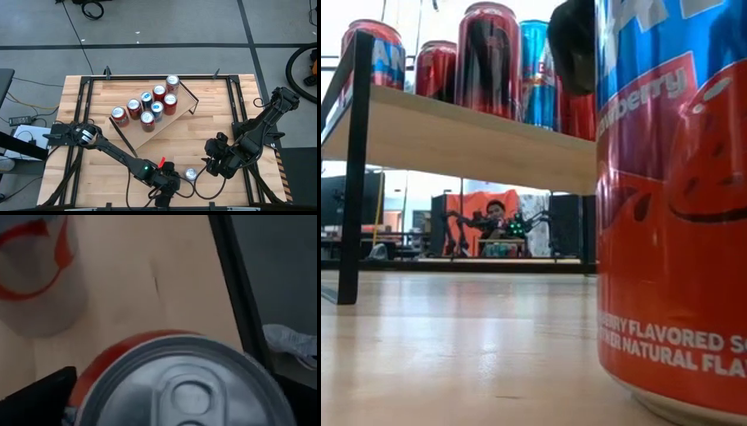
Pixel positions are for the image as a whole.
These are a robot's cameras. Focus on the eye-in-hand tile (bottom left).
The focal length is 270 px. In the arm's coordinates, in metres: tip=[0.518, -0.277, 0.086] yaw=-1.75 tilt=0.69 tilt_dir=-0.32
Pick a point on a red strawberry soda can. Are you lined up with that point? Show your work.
Red strawberry soda can: pixel (181, 406)
Where the gripper would land if it went straight down: (166, 381)
Offset right in the picture ≈ -0.005 m, ignoring height (the point only appears right of the landing spot because of the viewpoint)
Offset up in the picture ≈ -0.013 m
Picture right, in the arm's axes = (cos(yaw), sin(yaw)) = (cos(-1.75), sin(-1.75)) = (-0.178, -0.984)
Picture up, in the arm's axes = (-sin(yaw), cos(yaw)) = (0.984, -0.178)
Move = offset right * picture right + offset up * picture up = -0.005 * (-0.178, -0.984) + (-0.013) * (0.984, -0.178) = (-0.012, 0.007) m
Goal = tip + move = (0.518, -0.277) + (-0.012, 0.007) = (0.506, -0.270) m
Length of the move = sqrt((-0.012)^2 + 0.007^2) = 0.014 m
Lined up (within 0.02 m)? 0.014 < 0.02, so yes
